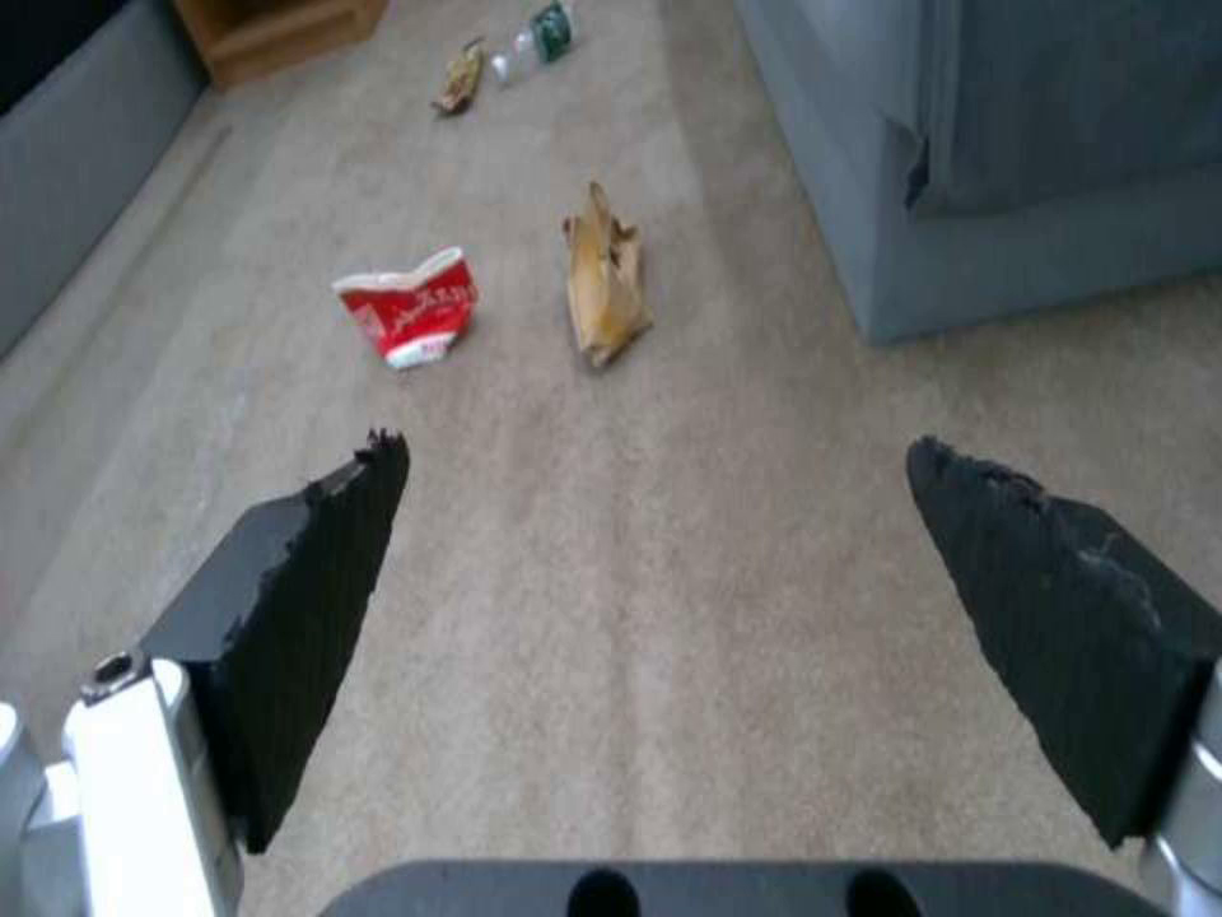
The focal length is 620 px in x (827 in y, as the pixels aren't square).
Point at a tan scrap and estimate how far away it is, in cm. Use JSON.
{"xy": [602, 273], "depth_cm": 65.1}
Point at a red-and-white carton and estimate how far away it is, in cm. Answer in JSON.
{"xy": [410, 307], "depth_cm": 71.2}
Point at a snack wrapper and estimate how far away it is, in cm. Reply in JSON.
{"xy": [462, 78], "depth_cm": 117.4}
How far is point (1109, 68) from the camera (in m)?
0.370
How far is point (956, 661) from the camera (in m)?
0.413
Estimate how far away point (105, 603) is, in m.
0.637
